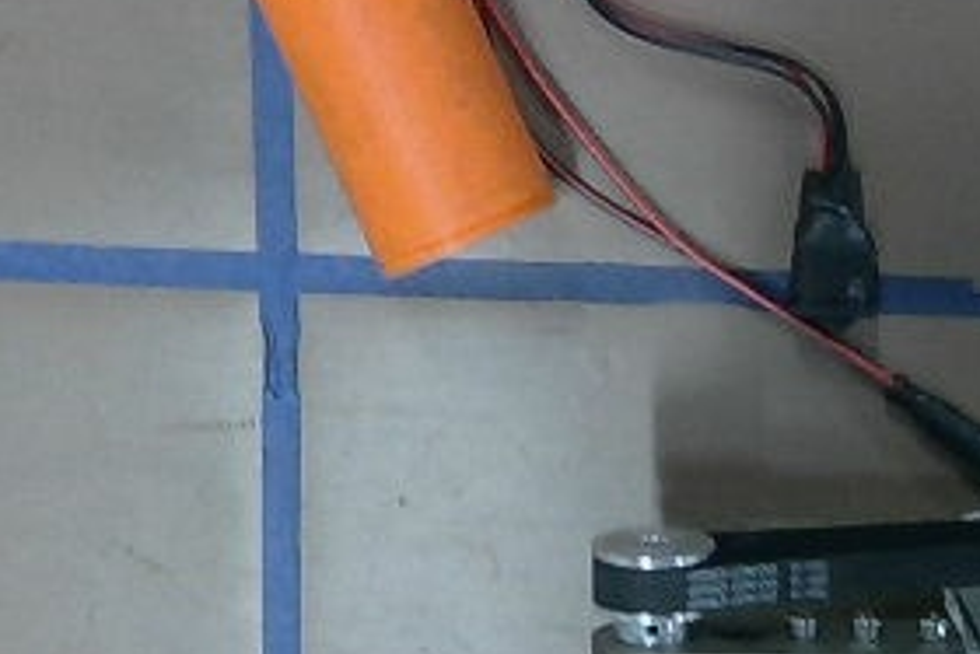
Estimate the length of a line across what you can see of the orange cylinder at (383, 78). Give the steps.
True size ≈ 4.3 cm
Edges: (312, 112), (483, 32)
Size in pixels = √((483 - 312)² + (112 - 32)²) = 189 px
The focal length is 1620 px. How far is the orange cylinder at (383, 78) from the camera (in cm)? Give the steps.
Distance = focal length · true size / size in pixels = 1620 · 4.3 / 189 = 36.9 cm
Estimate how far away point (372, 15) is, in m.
0.360
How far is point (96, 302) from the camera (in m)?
0.414
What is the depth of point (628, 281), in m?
0.411
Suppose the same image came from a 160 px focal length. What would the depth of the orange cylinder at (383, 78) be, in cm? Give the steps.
Distance = focal length · true size / size in pixels = 160 · 4.3 / 189 = 3.6 cm
